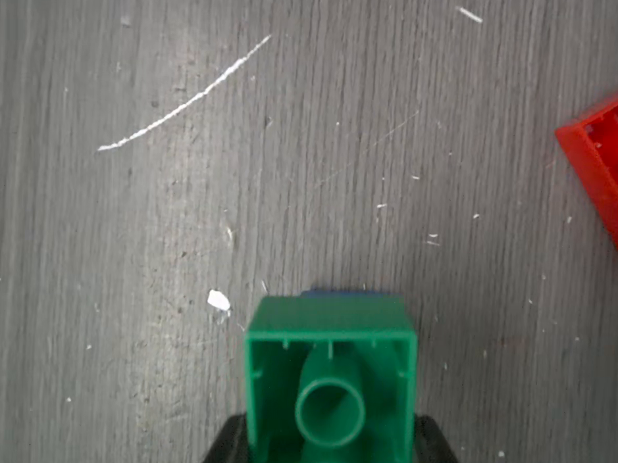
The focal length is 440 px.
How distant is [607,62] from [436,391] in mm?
130

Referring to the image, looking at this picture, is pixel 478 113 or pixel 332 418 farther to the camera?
pixel 478 113

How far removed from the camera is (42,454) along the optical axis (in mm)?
196

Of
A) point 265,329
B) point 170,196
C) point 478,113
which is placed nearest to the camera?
point 265,329

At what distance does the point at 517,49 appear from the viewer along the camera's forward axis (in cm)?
15.2

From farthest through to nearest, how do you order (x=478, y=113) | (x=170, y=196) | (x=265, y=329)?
(x=170, y=196), (x=478, y=113), (x=265, y=329)

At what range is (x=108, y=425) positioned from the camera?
0.626ft

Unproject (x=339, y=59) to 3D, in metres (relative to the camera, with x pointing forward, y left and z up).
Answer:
(0.162, -0.012, 0.061)

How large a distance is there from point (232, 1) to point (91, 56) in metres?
0.060

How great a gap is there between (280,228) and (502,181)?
8.5cm

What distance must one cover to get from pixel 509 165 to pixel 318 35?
0.278ft

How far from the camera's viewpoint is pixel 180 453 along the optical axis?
187 millimetres

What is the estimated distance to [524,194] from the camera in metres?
0.158

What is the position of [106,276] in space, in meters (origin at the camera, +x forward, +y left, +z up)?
(0.184, 0.079, -0.015)

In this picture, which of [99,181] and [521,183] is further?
[99,181]

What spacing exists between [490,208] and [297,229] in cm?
7.3

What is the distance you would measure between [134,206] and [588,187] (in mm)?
169

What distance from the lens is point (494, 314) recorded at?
0.164 metres

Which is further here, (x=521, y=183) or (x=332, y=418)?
(x=521, y=183)

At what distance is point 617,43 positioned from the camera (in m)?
0.147

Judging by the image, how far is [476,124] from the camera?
15.7cm

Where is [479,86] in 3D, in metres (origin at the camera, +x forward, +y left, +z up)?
(0.155, -0.063, 0.050)

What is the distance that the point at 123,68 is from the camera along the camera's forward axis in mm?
174
